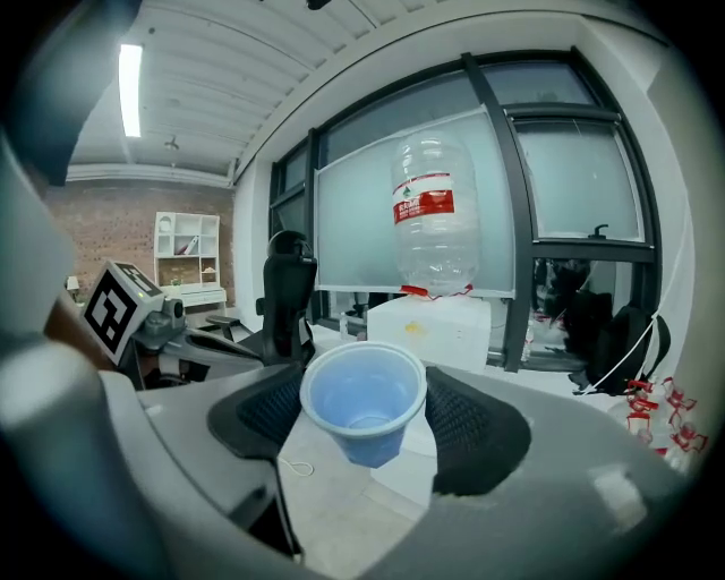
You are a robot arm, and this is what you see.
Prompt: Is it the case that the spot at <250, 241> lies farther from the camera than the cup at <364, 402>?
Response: Yes.

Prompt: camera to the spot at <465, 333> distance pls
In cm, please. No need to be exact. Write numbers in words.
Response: Twenty-nine centimetres.

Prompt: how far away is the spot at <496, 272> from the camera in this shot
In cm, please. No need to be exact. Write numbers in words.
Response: Seventy-nine centimetres.

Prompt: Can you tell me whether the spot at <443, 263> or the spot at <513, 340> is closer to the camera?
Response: The spot at <443, 263>.

